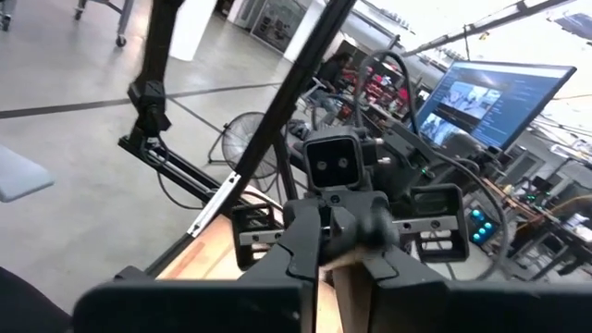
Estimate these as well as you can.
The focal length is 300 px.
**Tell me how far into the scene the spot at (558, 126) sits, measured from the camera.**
185.6 in

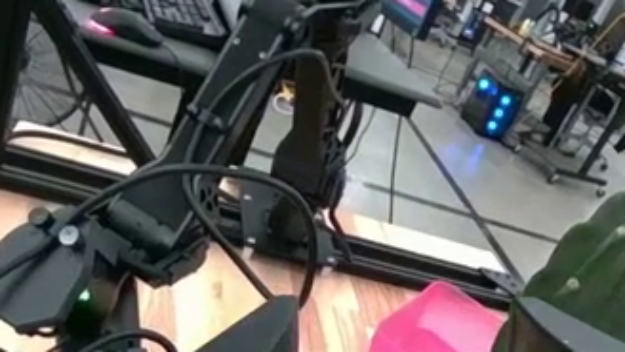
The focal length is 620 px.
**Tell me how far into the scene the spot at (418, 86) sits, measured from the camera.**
54.5 in

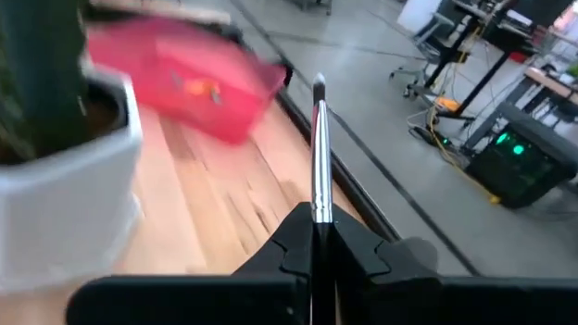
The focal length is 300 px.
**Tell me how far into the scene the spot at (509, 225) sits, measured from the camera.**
86.1 in

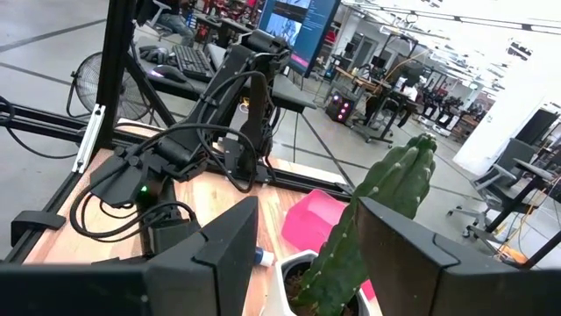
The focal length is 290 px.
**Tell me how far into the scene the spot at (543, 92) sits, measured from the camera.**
167.8 in

